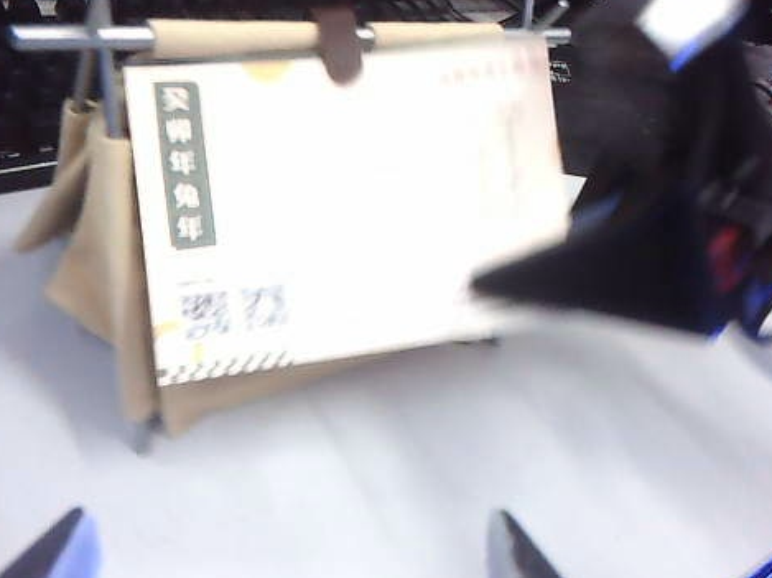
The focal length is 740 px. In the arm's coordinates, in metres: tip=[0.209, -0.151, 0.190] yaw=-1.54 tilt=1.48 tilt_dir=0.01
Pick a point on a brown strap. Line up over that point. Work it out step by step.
Brown strap: pixel (338, 45)
Spot straight below the gripper: below the picture
Error right in the picture ≈ 0.002 m
Error up in the picture ≈ 0.190 m
Picture right, in the arm's axes = (cos(yaw), sin(yaw)) = (cos(-1.54), sin(-1.54)) = (0.031, -1.000)
Picture up, in the arm's axes = (-sin(yaw), cos(yaw)) = (1.000, 0.031)
Move = error right × picture right + error up × picture up = 0.002 × (0.031, -1.000) + 0.190 × (1.000, 0.031) = (0.190, 0.004) m
Goal = tip + move = (0.209, -0.151) + (0.190, 0.004) = (0.399, -0.147) m
Length of the move = √(0.190² + 0.004²) = 0.190 m
Lined up to begin with (within 0.02 m)? 0.190 ≥ 0.02, so no
